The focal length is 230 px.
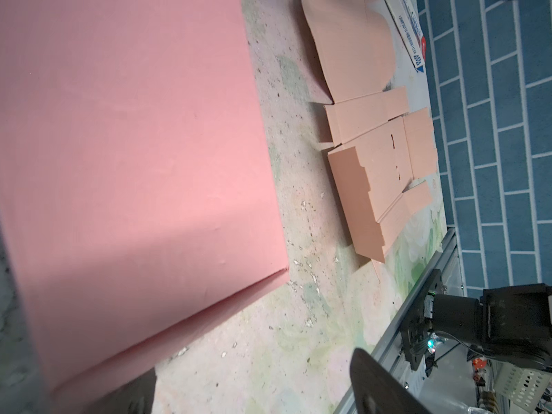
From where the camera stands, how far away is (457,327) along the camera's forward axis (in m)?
0.363

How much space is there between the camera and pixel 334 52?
277 millimetres

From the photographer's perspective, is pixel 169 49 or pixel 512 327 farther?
pixel 512 327

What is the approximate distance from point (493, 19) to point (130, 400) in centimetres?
78.5

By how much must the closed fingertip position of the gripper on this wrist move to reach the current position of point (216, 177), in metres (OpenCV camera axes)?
(-0.016, -0.070, 0.012)

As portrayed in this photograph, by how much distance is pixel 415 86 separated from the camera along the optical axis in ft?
1.645

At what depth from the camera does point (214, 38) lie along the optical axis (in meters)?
0.112

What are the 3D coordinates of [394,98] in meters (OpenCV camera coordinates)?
(0.182, -0.157, 0.402)

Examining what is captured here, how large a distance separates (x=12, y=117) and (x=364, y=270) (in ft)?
0.996

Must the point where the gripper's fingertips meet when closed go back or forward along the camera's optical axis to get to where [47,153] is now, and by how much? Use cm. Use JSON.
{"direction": "back", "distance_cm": 2.6}

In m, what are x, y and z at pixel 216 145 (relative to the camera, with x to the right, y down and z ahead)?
(-0.027, -0.025, 0.104)

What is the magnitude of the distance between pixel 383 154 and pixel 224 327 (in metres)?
0.310

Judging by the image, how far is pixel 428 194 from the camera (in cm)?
48.7

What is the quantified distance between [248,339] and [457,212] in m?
0.680

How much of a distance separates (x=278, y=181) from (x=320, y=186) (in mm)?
59

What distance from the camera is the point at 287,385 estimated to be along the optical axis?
0.177 metres

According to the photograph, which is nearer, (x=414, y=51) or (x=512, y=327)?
(x=512, y=327)

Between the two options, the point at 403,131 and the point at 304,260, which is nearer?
the point at 304,260

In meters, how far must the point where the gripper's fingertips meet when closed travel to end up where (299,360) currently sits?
0.123

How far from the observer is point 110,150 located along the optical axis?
0.074 metres

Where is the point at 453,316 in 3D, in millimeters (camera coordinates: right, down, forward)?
(264, 155, 370)

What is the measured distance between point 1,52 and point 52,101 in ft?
0.048

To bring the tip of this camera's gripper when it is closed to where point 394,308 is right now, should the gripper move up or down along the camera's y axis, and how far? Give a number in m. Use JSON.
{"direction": "down", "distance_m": 0.076}

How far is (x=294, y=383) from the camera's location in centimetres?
18.3

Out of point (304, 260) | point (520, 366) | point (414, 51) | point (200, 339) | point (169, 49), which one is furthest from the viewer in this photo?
point (414, 51)

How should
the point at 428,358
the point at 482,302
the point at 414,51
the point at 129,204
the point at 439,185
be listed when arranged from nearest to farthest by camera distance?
the point at 129,204
the point at 482,302
the point at 428,358
the point at 414,51
the point at 439,185

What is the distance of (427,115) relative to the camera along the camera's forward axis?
0.537 meters
